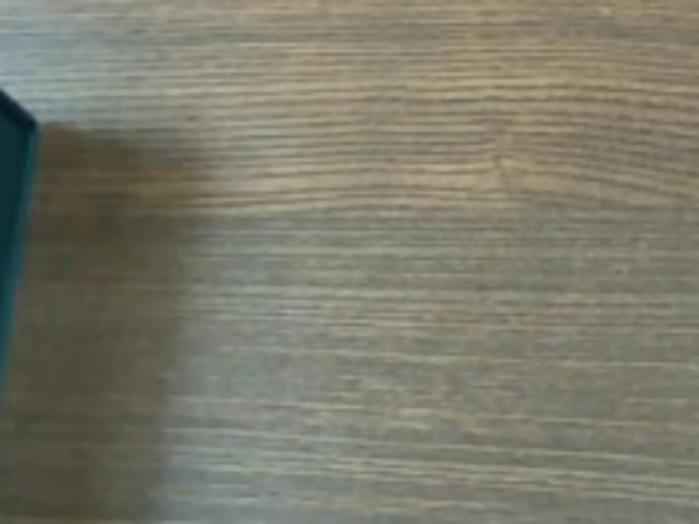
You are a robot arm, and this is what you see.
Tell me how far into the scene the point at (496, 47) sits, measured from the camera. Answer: 299 mm
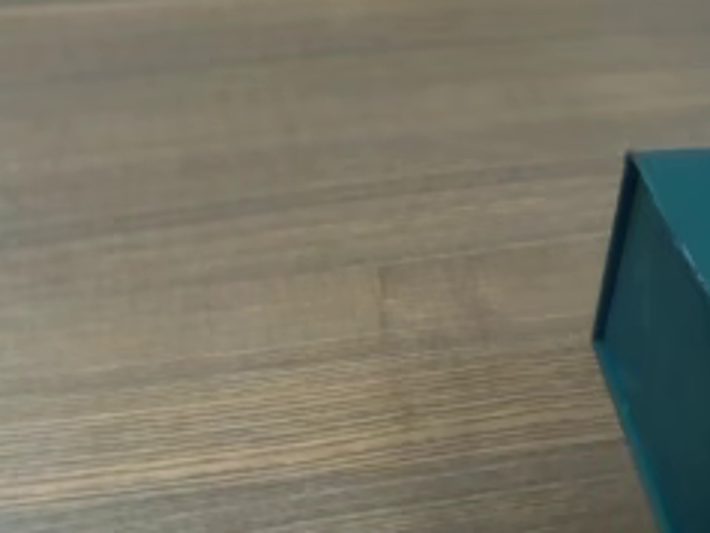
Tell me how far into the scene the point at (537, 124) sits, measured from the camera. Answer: 477 mm
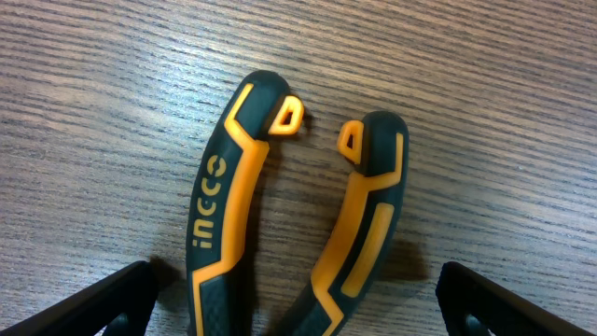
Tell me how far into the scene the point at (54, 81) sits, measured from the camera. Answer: 95 mm
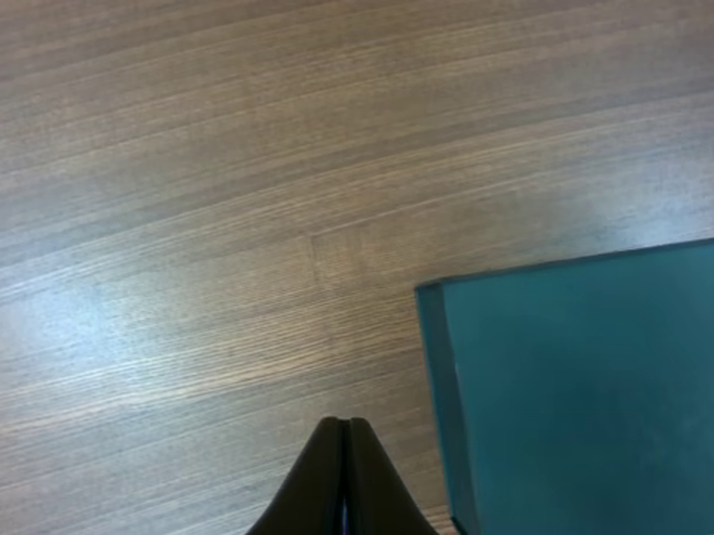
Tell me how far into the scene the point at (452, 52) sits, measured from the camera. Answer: 401 mm
